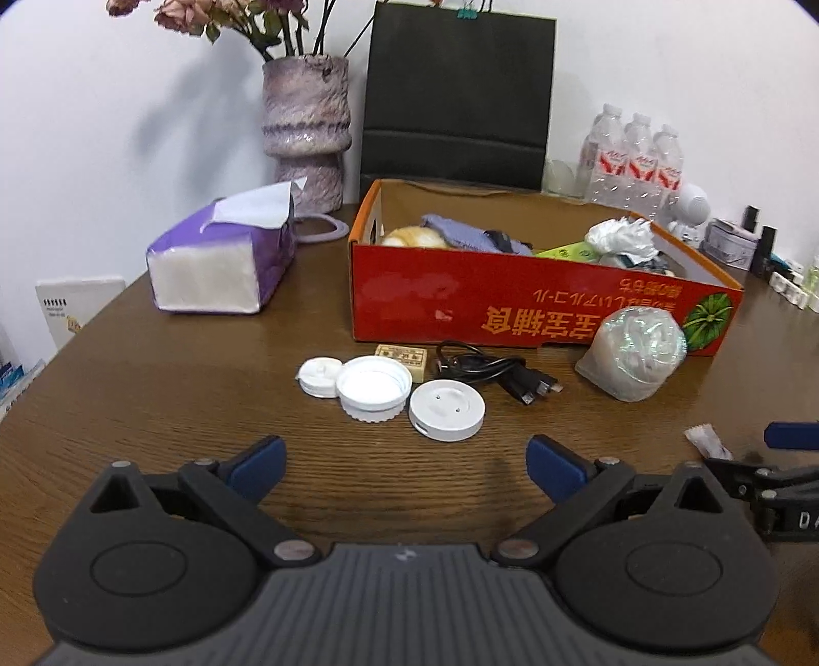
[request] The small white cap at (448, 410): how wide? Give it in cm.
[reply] 4.0
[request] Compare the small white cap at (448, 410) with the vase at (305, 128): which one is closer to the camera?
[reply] small white cap
